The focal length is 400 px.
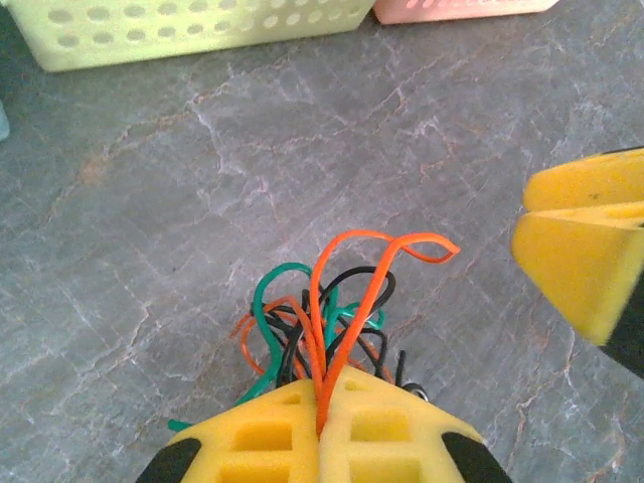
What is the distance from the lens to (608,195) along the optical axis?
15.5 centimetres

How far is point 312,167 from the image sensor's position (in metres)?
0.23

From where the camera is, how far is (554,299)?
11.3 cm

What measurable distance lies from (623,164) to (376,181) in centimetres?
12.6

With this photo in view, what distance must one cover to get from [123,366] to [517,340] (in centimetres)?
23.0

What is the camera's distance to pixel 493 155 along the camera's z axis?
0.946 ft

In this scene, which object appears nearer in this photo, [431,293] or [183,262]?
[183,262]

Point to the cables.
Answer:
(324,302)

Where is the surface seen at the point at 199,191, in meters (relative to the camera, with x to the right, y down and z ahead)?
(-0.061, -0.027, 0.207)

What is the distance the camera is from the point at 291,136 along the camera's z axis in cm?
23.4

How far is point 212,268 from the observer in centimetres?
20.0

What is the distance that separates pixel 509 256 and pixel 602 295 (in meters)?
0.18

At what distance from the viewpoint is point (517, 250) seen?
125mm

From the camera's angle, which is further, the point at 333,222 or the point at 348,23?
the point at 348,23

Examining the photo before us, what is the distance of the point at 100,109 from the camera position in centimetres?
20.0

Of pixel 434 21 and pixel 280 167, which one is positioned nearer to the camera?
pixel 280 167

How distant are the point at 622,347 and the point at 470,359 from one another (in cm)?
14.5

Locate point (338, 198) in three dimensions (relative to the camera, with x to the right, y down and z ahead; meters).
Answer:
(0.013, -0.026, 0.235)
